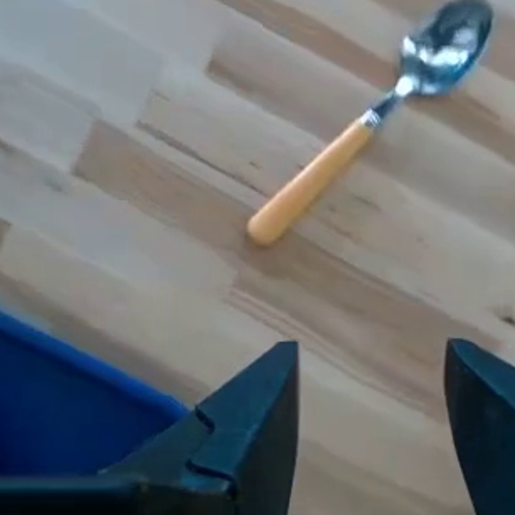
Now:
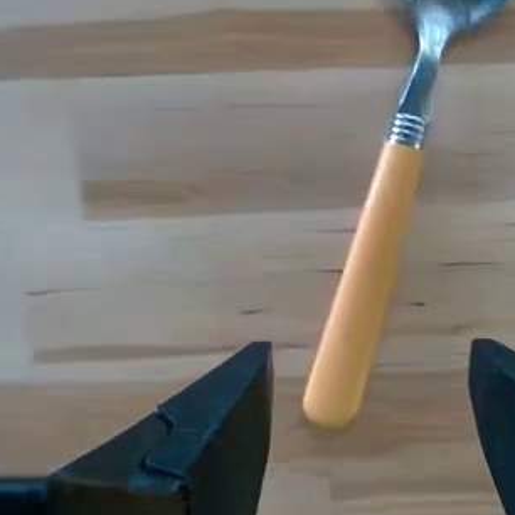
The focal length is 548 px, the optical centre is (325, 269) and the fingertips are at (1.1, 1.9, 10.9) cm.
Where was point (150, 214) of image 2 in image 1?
[232, 89]
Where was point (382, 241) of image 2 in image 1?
[328, 166]
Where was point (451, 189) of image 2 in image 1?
[376, 160]
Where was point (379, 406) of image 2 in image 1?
[286, 250]
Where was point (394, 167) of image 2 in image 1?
[355, 134]
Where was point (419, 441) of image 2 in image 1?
[296, 282]
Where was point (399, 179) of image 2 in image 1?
[353, 139]
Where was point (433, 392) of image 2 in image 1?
[317, 258]
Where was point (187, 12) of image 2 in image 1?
[299, 10]
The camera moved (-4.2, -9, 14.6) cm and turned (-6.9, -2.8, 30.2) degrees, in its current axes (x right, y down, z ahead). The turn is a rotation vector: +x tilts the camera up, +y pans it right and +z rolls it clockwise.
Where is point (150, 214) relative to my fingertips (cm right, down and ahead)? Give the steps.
Same point in image 1: (232, 89)
Lens distortion: small
Without the rotation = (232, 89) rotated by (6.9, 2.8, -30.2) degrees = (158, 86)
Shift in y = 86 - 214 = -128 px
Pixels from centre = 86 - 269 = -183 px
Depth = (focal length * move down - pixels from centre * move ahead) / shift = (548 * (-9) - (-183) * 14.6) / (-128) = (-4932 - (-2671.8)) / (-128) = -2260.2 / (-128) = 17.7 cm
Right of the camera = (x - centre x) * depth / focal length = (150 - 325) * 17.7 / 548 = -5.7 cm
Down from the camera = (y - centre y) * depth / focal length = (214 - 269) * 17.7 / 548 = -1.8 cm
From the fingertips = (right, down, depth) - fingertips = (-5.7, -1.8, 17.7) - (1.1, 1.9, 10.9) = (-6.8, -3.7, 6.8) cm
Would closing now pinch that exact spot? no
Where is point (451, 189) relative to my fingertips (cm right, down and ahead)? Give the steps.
Same point in image 1: (376, 160)
Lens distortion: small
Without the rotation = (376, 160) rotated by (6.9, 2.8, -30.2) degrees = (322, 73)
Shift in x = 322 - 451 = -129 px
Pixels from centre = 322 - 325 = -3 px
Depth = (focal length * move right - pixels from centre * move ahead) / shift = (548 * (-4.2) - (-3) * 14.6) / (-129) = (-2301.6 - (-43.8)) / (-129) = -2257.8 / (-129) = 17.5 cm
Right of the camera = (x - centre x) * depth / focal length = (451 - 325) * 17.5 / 548 = 4.0 cm
Down from the camera = (y - centre y) * depth / focal length = (189 - 269) * 17.5 / 548 = -2.6 cm
From the fingertips = (right, down, depth) - fingertips = (4.0, -2.6, 17.5) - (1.1, 1.9, 10.9) = (2.9, -4.5, 6.6) cm
Would closing now pinch that exact spot? no
